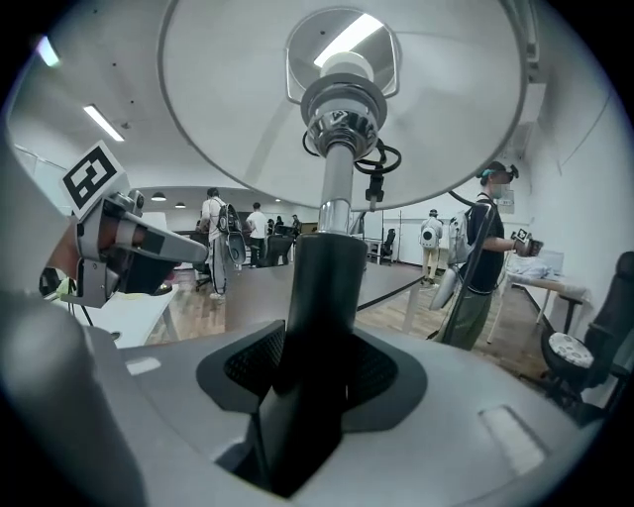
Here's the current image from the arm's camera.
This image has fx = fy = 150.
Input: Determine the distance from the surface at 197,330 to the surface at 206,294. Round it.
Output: 0.93 meters
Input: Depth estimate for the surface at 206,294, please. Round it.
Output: 2.00 meters
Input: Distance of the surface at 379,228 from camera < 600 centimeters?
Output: Yes
